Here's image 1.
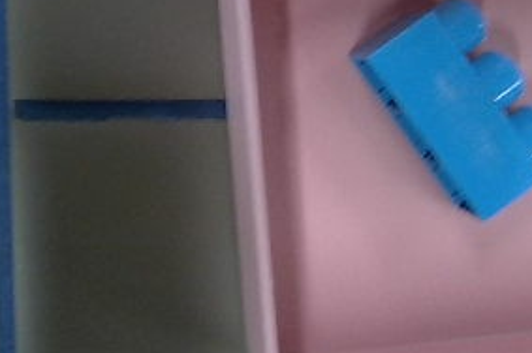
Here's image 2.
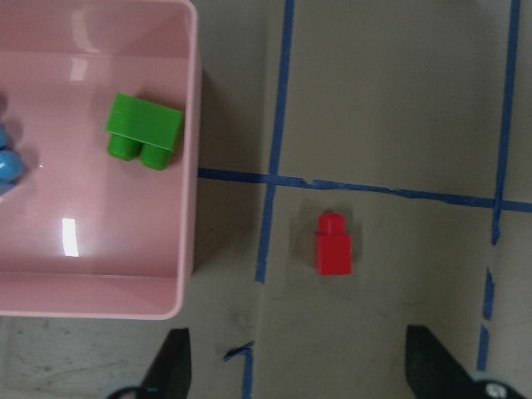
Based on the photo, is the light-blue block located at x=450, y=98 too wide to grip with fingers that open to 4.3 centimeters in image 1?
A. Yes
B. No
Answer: A. Yes
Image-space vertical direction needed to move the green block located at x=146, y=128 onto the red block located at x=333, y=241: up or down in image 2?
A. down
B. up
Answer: A. down
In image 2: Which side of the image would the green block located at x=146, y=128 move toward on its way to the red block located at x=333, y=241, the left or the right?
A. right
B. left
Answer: A. right
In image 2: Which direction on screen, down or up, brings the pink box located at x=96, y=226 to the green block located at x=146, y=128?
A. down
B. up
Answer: B. up
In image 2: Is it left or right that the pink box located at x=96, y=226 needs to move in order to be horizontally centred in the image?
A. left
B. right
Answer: B. right
